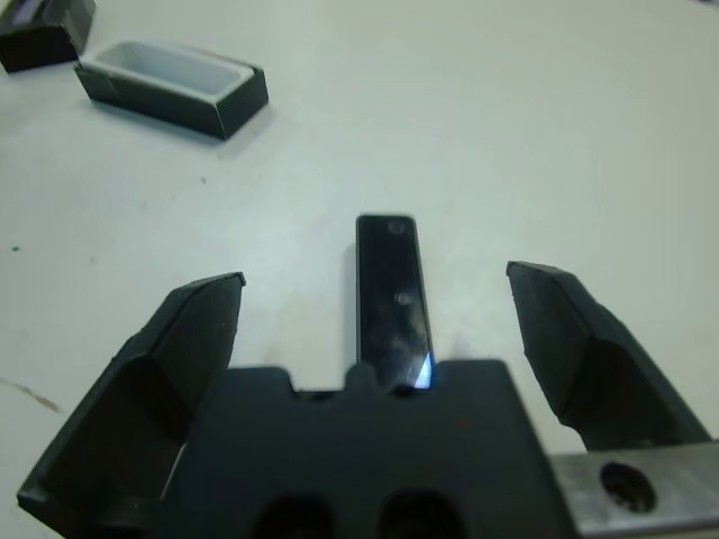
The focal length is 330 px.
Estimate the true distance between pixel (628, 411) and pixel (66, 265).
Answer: 201 mm.
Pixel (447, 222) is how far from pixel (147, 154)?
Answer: 168 mm.
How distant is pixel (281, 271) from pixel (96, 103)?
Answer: 180 mm.
